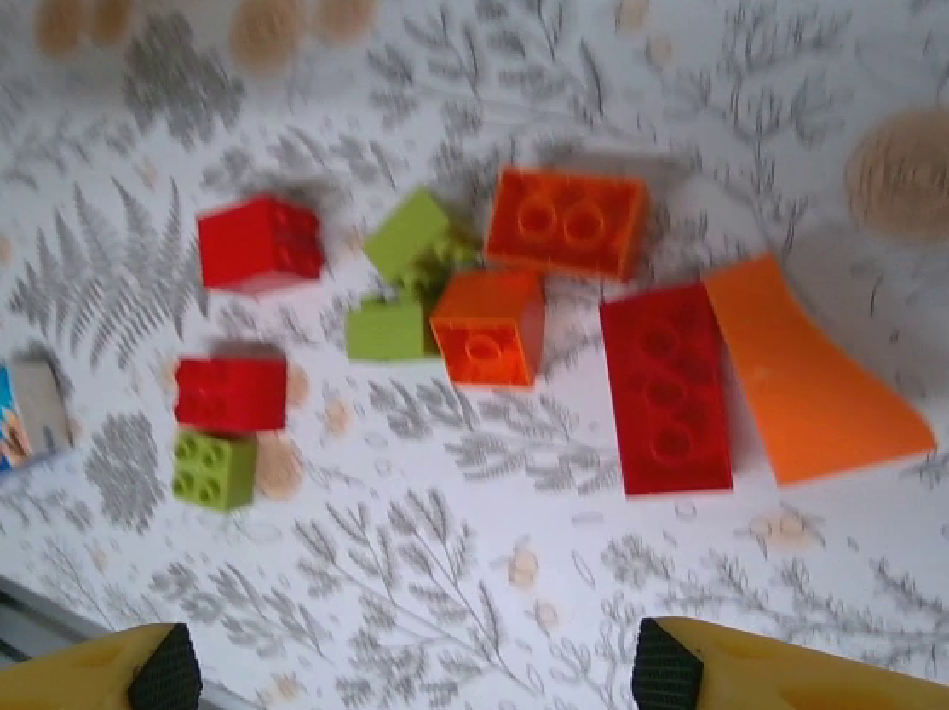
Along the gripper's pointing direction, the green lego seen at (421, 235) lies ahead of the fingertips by 16 cm.
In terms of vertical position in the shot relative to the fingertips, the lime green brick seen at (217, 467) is further up.
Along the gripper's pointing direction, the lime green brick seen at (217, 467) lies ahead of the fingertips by 18 cm.
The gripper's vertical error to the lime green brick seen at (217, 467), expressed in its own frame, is 8 cm down.
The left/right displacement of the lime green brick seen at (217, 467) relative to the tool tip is 8 cm left.
